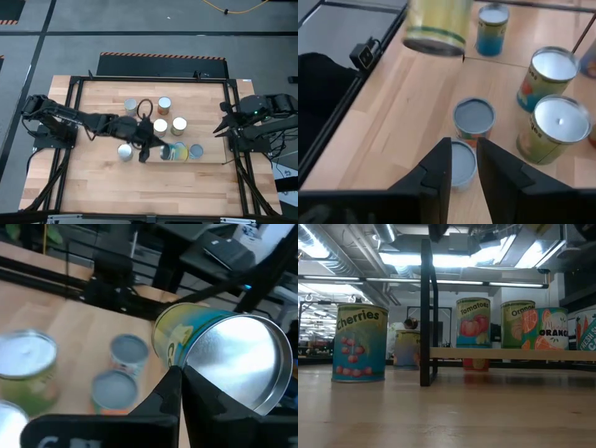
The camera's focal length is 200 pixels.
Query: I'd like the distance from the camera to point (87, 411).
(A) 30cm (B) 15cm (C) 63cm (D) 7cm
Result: (A)
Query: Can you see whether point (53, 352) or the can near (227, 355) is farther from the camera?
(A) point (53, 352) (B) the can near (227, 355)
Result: (A)
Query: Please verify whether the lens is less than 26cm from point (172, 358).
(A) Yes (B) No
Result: (A)
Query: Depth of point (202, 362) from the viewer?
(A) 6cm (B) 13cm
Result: (B)
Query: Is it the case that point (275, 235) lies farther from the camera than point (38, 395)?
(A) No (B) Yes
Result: (B)
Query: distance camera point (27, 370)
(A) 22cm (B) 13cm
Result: (A)
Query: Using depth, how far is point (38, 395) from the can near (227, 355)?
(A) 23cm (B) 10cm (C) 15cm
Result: (A)
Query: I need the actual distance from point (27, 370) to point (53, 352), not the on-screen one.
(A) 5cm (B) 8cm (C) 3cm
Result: (C)
